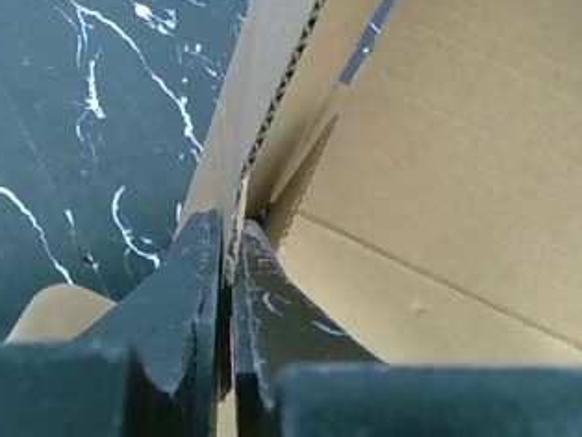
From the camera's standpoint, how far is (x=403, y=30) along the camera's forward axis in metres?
0.20

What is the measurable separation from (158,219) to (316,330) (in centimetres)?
16.2

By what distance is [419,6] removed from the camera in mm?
194

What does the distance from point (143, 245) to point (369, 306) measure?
80 mm

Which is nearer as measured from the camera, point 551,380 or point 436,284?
point 551,380

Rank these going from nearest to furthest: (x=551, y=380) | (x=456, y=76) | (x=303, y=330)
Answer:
(x=551, y=380), (x=303, y=330), (x=456, y=76)

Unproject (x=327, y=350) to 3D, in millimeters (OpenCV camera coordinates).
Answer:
(4, 15, 84)

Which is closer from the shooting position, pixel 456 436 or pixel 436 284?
pixel 456 436

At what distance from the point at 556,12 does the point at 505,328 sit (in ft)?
0.38

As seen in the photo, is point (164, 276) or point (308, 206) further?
point (308, 206)

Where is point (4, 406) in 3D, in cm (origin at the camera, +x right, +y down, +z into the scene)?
(-1.5, 1.0, 3.8)

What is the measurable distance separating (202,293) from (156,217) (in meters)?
0.14

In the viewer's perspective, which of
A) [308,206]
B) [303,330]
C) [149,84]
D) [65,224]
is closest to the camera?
[303,330]

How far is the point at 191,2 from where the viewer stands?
30.3 centimetres

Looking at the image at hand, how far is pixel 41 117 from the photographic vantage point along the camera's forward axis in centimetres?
24.9

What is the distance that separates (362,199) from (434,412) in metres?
0.20

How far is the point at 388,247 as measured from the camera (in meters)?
0.25

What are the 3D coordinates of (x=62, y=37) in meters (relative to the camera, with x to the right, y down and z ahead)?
(-0.089, -0.070, 0.271)

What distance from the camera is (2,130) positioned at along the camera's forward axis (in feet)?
0.79

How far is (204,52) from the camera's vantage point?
0.29 meters

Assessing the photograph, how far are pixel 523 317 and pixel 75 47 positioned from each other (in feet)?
0.63

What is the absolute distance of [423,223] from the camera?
9.53 inches

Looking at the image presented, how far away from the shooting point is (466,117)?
21.3cm
